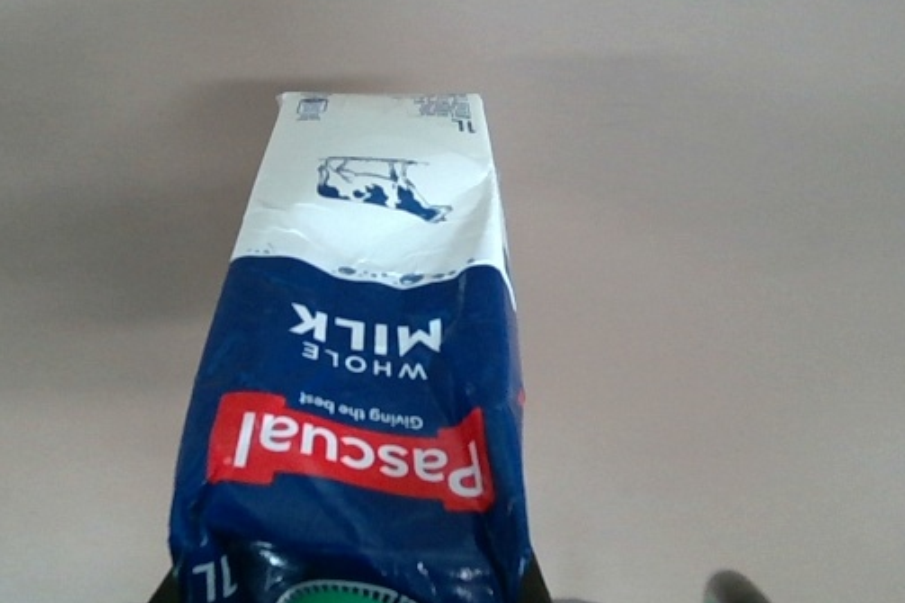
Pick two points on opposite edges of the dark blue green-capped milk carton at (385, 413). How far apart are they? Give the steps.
Actual span ≈ 6.5 cm
Endpoints: (189, 413), (520, 413)
Span in the image = 520 - 189 = 331 px
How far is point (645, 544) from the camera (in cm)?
58.1
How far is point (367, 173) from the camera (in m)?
0.207
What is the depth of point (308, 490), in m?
0.119
